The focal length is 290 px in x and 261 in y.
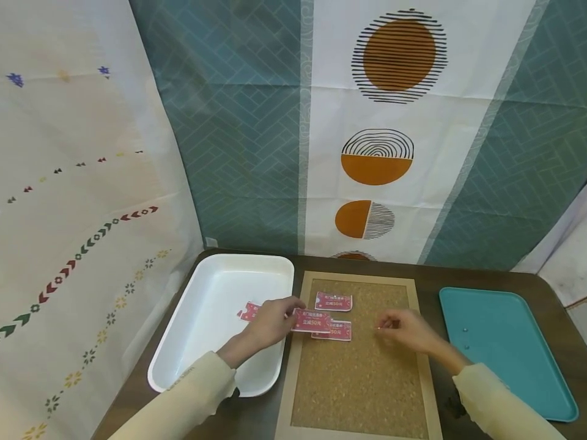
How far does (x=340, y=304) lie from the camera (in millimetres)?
705

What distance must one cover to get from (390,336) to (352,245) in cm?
29.5

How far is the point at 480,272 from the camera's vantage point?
0.772 meters

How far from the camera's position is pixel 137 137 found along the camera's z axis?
22.03 inches

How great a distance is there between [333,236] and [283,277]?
181 millimetres

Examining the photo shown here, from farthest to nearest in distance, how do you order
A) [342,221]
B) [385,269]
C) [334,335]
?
[385,269] > [342,221] > [334,335]

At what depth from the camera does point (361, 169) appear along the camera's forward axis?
24.61 inches

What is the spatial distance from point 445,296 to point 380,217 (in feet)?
0.924

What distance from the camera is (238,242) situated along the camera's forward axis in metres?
0.872

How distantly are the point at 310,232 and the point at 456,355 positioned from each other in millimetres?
449

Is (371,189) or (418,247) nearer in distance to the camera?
(371,189)

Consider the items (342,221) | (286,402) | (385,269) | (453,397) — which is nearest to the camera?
(453,397)

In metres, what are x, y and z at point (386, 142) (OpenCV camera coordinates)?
(0.192, -0.179, 0.581)

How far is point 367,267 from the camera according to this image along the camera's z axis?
0.861 metres

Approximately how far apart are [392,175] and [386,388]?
19.29 inches

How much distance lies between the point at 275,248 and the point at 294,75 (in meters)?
0.518

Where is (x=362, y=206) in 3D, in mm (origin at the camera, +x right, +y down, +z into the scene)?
(169, -38, 698)

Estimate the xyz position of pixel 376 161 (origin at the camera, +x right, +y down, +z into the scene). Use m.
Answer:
(0.178, -0.139, 0.607)

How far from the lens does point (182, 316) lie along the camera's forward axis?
669 millimetres

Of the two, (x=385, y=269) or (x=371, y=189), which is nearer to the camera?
(x=371, y=189)

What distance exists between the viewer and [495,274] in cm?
75.8

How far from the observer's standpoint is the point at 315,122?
56.2cm
